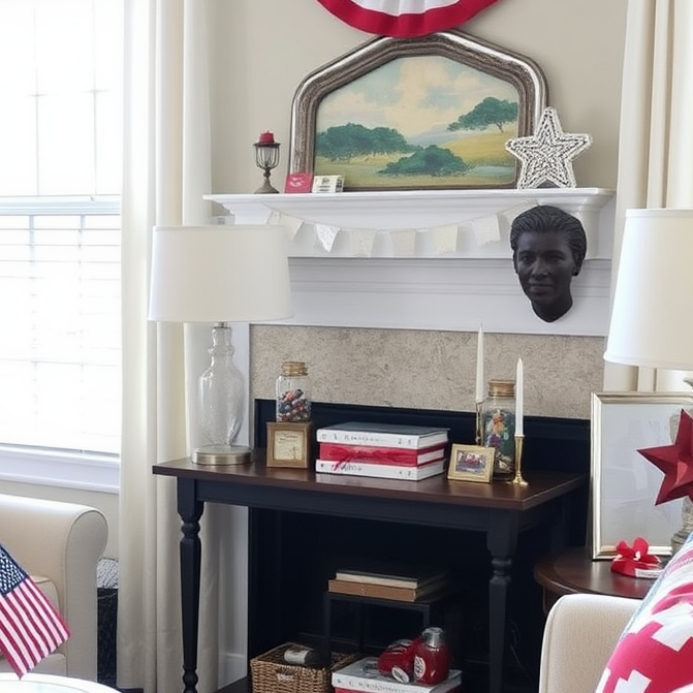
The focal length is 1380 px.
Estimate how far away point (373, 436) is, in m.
3.551
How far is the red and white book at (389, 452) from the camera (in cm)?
354.5
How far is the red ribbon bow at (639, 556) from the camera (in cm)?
306.8
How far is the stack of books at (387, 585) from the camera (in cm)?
364.6
